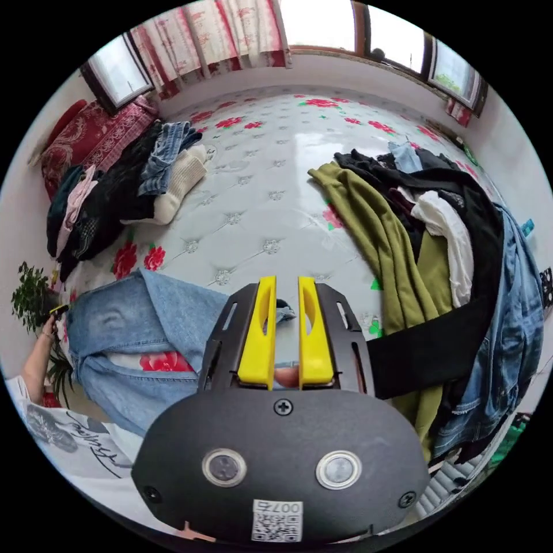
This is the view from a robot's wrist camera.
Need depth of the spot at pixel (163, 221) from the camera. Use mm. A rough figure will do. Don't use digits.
three hundred thirty-two millimetres
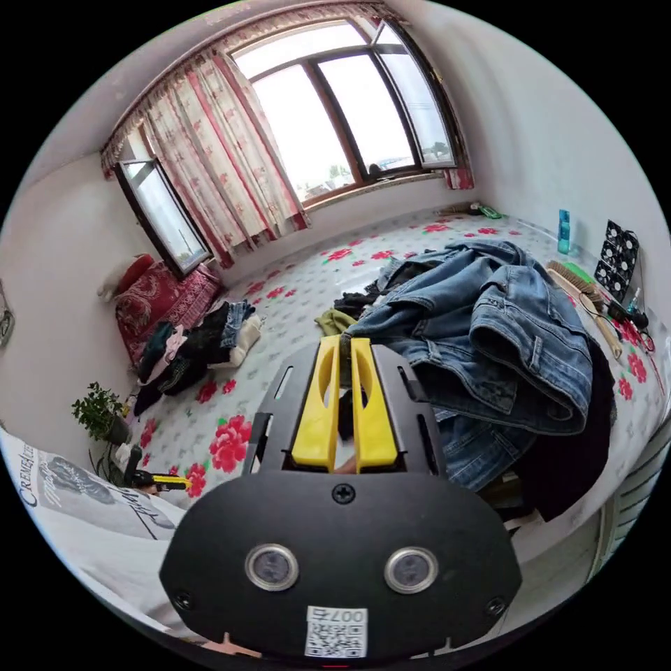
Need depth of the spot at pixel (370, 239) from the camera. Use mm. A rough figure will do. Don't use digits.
one thousand two hundred eighty-four millimetres
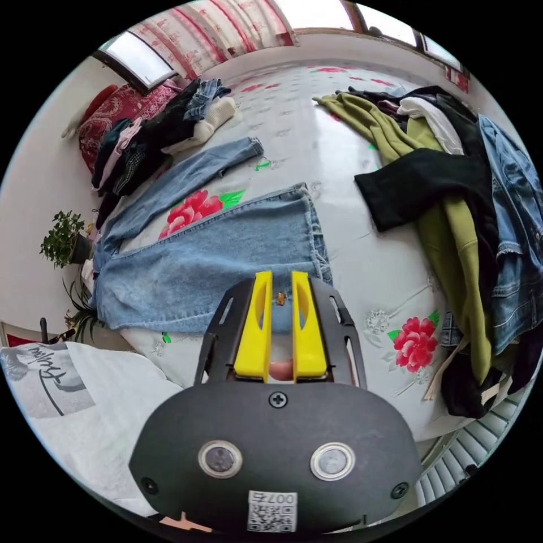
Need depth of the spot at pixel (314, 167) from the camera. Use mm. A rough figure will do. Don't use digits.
two hundred forty-one millimetres
